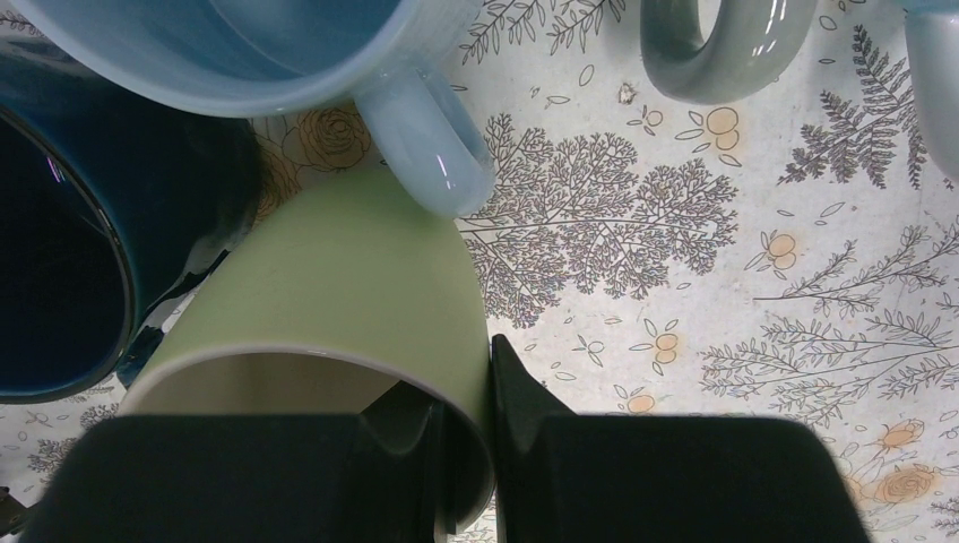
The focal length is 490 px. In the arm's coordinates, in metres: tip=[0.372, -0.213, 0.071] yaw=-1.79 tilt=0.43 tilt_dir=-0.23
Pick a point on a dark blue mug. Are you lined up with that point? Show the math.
Dark blue mug: pixel (131, 175)
Where the gripper would land: (474, 337)
Offset right in the image ≈ -0.080 m
Offset up in the image ≈ 0.053 m
Image right, in the arm's axes = (cos(yaw), sin(yaw)) = (cos(-1.79), sin(-1.79)) = (-0.217, -0.976)
Image up, in the arm's axes = (-sin(yaw), cos(yaw)) = (0.976, -0.217)
Move = offset right × image right + offset up × image up = -0.080 × (-0.217, -0.976) + 0.053 × (0.976, -0.217) = (0.069, 0.067) m
New position = tip + move = (0.372, -0.213) + (0.069, 0.067) = (0.441, -0.146) m
Distance to move = √(0.069² + 0.067²) = 0.096 m
Lined up (within 0.02 m)? 0.096 ≥ 0.02, so no
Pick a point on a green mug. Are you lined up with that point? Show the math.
Green mug: pixel (334, 311)
Where the gripper would land: (474, 337)
Offset right in the image ≈ -0.026 m
Offset up in the image ≈ 0.036 m
Image right, in the arm's axes = (cos(yaw), sin(yaw)) = (cos(-1.79), sin(-1.79)) = (-0.217, -0.976)
Image up, in the arm's axes = (-sin(yaw), cos(yaw)) = (0.976, -0.217)
Move = offset right × image right + offset up × image up = -0.026 × (-0.217, -0.976) + 0.036 × (0.976, -0.217) = (0.041, 0.018) m
New position = tip + move = (0.372, -0.213) + (0.041, 0.018) = (0.413, -0.195) m
Distance to move = √(0.041² + 0.018²) = 0.045 m
Lined up (within 0.02 m)? 0.045 ≥ 0.02, so no
